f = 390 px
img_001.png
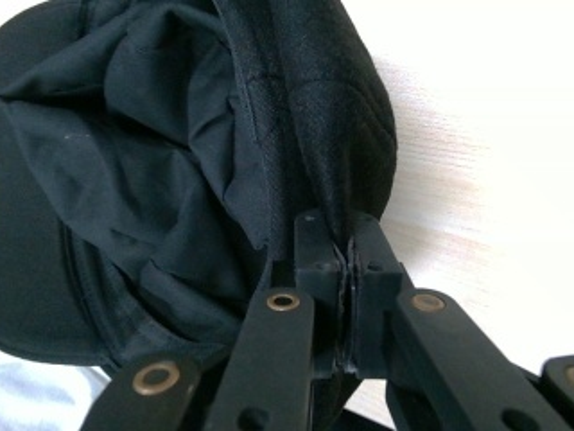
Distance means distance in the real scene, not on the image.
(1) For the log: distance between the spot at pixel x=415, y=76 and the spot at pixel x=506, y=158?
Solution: roughly 55 mm
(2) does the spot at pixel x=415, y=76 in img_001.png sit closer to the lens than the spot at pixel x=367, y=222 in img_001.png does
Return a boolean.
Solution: False
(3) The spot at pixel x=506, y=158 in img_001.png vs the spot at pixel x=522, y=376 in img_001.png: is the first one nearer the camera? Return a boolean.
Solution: False
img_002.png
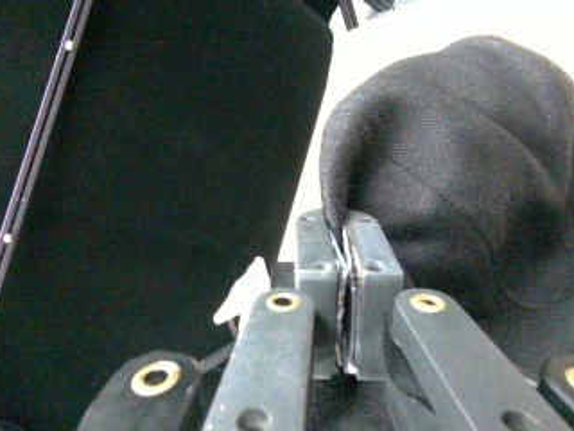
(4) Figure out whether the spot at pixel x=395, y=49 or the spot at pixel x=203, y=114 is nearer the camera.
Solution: The spot at pixel x=395, y=49 is closer.
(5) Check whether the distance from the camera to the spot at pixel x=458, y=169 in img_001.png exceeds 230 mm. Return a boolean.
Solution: False
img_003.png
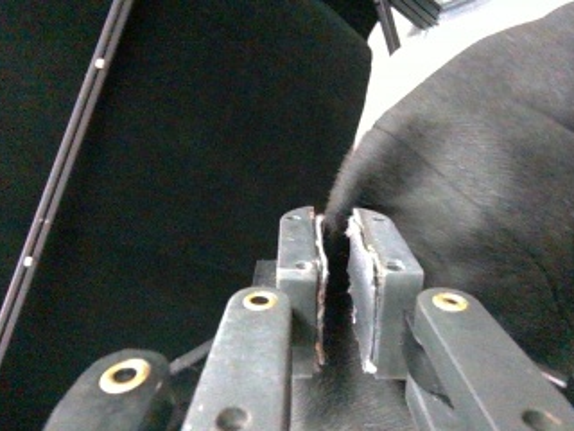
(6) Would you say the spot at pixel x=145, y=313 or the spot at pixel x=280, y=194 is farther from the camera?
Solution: The spot at pixel x=280, y=194, by depth.
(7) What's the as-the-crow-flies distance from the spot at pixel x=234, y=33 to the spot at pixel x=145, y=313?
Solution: Around 900 mm.
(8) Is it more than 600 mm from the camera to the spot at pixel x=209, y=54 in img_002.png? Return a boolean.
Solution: True
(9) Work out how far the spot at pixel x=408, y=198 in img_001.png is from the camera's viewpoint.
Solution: The depth is 188 mm.
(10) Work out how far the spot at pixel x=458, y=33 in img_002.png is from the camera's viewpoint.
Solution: I'd estimate 517 mm.
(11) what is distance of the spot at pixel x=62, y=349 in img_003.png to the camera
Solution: Depth: 1071 mm.
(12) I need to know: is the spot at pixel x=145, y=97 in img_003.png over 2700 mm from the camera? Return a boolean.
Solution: False
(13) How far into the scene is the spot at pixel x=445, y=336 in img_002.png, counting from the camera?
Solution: The spot at pixel x=445, y=336 in img_002.png sits about 63 mm away.
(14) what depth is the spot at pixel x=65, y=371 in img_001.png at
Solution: I'd say 332 mm.
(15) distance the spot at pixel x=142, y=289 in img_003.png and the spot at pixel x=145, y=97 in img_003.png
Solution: Around 555 mm, point to point.
